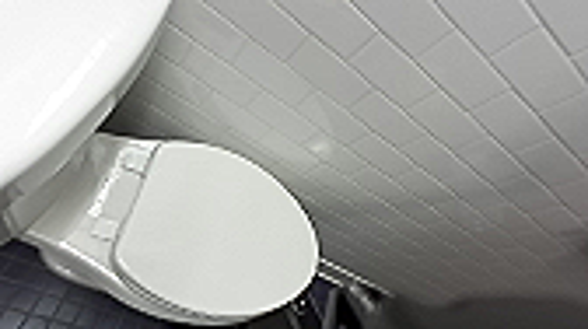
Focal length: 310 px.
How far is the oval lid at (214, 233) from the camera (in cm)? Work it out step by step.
Actual size ~ 41.0 cm
Edges: (139, 201), (309, 275)
Apparent size = sqrt((309 - 139)**2 + (275 - 201)**2) = 185 px
Depth = focal length * actual size / apparent size = 310 * 41.0 / 185 = 68.7 cm
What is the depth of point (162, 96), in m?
0.695
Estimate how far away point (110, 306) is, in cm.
88.6
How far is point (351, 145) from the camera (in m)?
0.701
